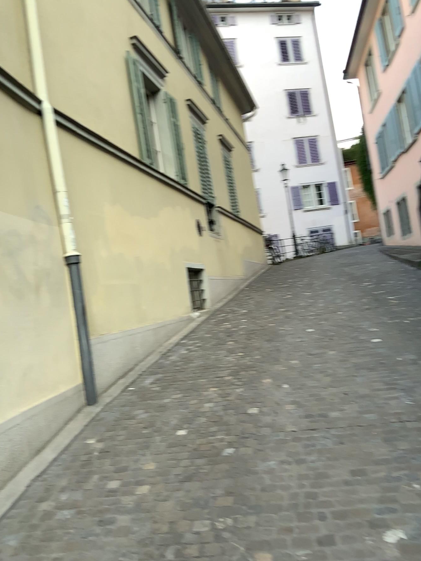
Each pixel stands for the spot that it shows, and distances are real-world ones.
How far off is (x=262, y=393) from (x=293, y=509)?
1.81m

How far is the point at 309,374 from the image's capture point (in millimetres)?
4702

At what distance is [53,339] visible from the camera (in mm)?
4279

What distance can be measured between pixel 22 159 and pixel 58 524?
2.88 m

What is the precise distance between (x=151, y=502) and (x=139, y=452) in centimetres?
70

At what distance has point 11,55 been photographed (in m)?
4.44

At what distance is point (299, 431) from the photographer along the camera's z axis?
350cm

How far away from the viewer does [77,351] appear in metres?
4.74

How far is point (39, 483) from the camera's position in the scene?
3242 mm

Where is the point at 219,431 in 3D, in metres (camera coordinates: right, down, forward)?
(0.07, 1.10, 3.67)

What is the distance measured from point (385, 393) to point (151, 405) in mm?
1975

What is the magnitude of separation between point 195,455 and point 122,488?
1.77ft

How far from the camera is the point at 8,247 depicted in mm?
3761

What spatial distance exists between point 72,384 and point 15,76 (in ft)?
9.08

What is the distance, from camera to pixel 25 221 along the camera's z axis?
161 inches

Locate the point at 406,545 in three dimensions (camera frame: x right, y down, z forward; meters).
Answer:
(0.85, 1.15, 2.19)

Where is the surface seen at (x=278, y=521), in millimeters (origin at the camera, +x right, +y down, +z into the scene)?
(335, 1183, 2482)

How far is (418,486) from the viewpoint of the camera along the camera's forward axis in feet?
8.65
